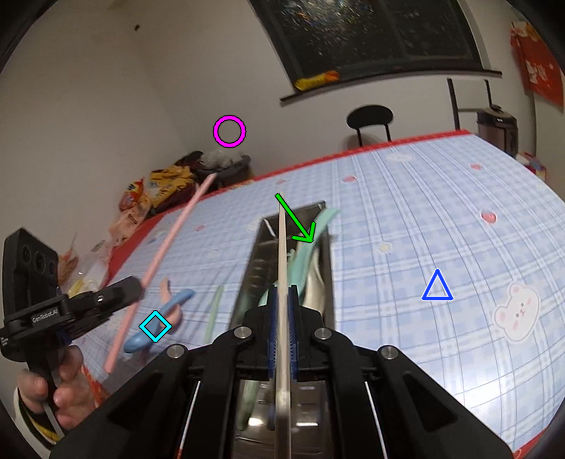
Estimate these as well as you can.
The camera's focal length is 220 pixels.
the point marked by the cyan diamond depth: 25.5 cm
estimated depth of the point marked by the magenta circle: 124.6 cm
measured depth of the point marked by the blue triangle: 16.7 cm
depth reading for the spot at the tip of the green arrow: 23.2 cm
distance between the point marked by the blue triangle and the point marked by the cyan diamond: 35.4 cm
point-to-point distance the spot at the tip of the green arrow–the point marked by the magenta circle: 126.6 cm
